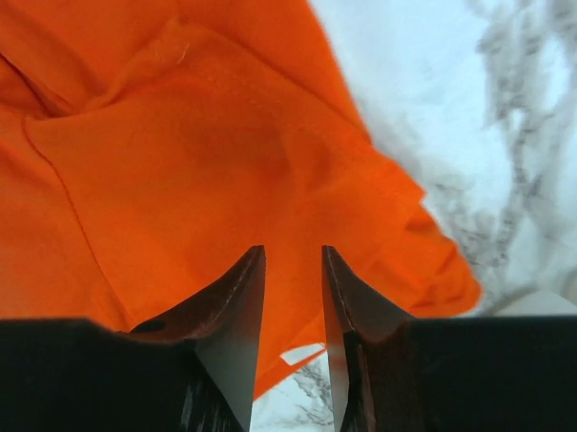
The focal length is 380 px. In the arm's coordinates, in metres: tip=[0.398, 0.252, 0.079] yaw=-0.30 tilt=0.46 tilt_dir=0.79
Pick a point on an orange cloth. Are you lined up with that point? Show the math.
Orange cloth: pixel (181, 127)
Going straight down, the gripper lands at: (271, 194)
Error right in the image ≈ -0.039 m
Error up in the image ≈ 0.039 m
Image right, in the arm's axes = (cos(yaw), sin(yaw)) = (cos(-0.30), sin(-0.30)) = (0.955, -0.296)
Image up, in the arm's axes = (-sin(yaw), cos(yaw)) = (0.296, 0.955)
Move = error right · image right + error up · image up = -0.039 · (0.955, -0.296) + 0.039 · (0.296, 0.955) = (-0.026, 0.049) m
New position = tip + move = (0.398, 0.252) + (-0.026, 0.049) = (0.372, 0.301) m
Distance to move = √((-0.026)² + 0.049²) = 0.055 m
Lined up (within 0.02 m)? 0.055 ≥ 0.02, so no
